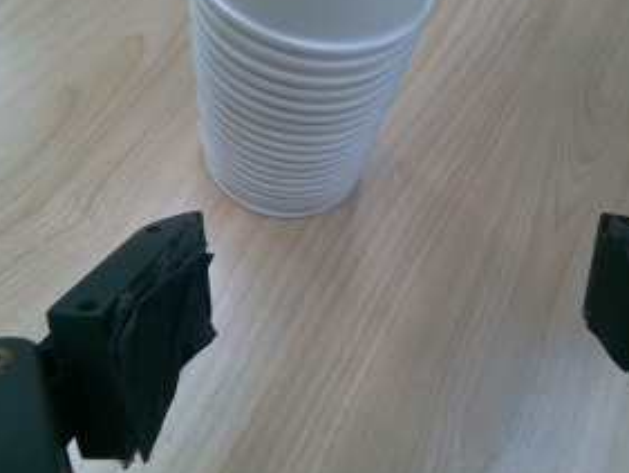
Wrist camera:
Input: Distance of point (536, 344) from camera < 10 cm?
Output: No
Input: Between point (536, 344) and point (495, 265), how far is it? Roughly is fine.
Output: 4 cm
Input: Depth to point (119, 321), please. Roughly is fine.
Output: 7 cm
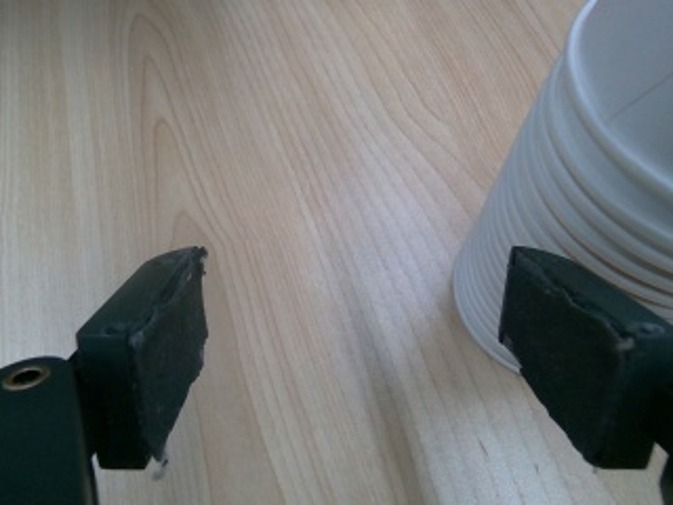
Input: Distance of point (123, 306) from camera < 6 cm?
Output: No
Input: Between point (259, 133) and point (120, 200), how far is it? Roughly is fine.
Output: 7 cm
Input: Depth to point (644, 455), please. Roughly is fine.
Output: 7 cm
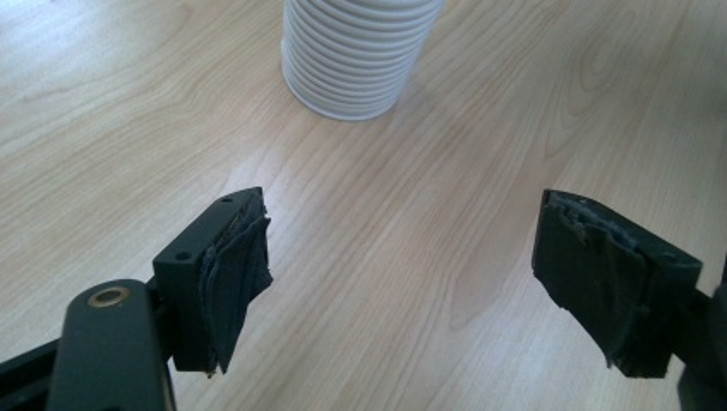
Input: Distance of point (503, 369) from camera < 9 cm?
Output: No
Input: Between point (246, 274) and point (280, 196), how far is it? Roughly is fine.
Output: 10 cm
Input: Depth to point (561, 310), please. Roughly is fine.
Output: 19 cm
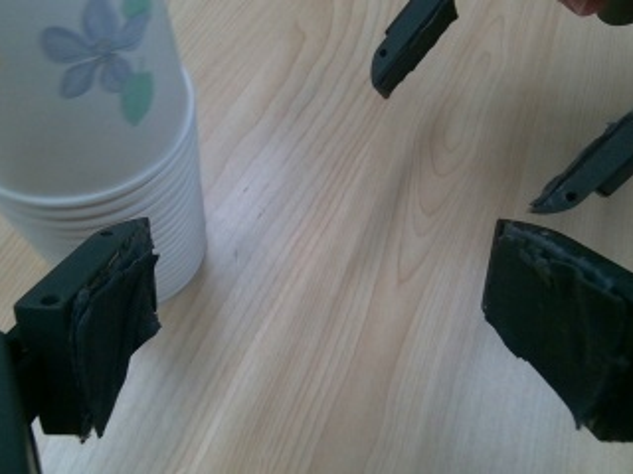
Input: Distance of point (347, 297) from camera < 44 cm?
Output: Yes
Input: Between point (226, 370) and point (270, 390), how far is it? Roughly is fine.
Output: 2 cm
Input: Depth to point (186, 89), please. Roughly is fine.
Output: 13 cm
